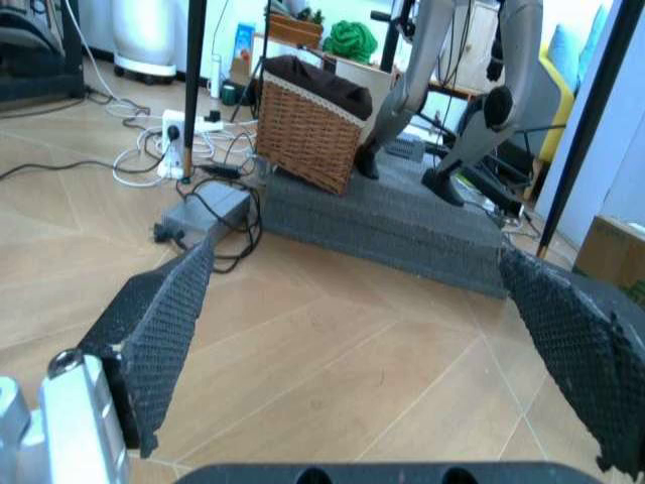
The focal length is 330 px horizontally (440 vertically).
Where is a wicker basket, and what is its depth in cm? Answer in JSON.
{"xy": [307, 135], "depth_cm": 93.6}
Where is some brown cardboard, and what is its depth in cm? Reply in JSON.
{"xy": [612, 252], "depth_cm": 106.2}
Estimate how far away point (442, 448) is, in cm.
54.7
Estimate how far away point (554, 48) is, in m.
2.087
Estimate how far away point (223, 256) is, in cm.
81.1
